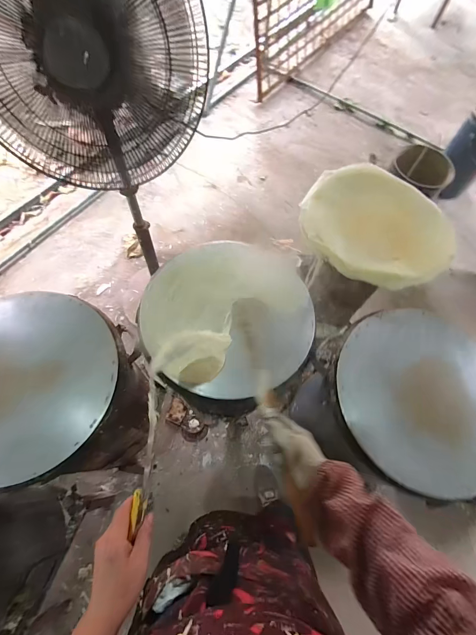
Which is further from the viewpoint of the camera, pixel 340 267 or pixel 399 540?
pixel 340 267

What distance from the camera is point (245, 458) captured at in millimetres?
1312

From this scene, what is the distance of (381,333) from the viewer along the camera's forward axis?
0.67 metres

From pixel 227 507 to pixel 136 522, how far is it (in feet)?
3.27

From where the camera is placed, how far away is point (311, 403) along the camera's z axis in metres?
0.95

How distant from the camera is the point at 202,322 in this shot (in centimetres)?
65.9

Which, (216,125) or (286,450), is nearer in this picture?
(286,450)

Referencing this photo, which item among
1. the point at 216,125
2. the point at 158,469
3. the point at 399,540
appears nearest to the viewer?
the point at 399,540

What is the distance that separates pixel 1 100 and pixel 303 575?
109.0cm

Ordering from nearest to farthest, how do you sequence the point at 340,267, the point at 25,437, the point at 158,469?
the point at 25,437, the point at 340,267, the point at 158,469

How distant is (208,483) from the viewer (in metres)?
1.24

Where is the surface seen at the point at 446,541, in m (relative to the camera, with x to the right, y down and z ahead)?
(0.942, 1.017, 1.321)

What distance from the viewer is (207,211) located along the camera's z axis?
1.92 m

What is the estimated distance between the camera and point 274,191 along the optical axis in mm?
2111

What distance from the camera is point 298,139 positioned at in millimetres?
2399

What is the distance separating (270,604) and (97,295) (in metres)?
1.56

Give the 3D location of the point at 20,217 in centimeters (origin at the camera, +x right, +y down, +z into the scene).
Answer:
(-133.2, -60.8, 183.7)

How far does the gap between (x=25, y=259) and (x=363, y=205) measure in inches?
68.51

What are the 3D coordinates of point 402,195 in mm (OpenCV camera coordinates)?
(422, -312, 793)

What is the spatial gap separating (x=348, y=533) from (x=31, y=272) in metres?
1.86

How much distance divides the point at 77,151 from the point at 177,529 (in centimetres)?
132.7

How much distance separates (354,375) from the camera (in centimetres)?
63.7
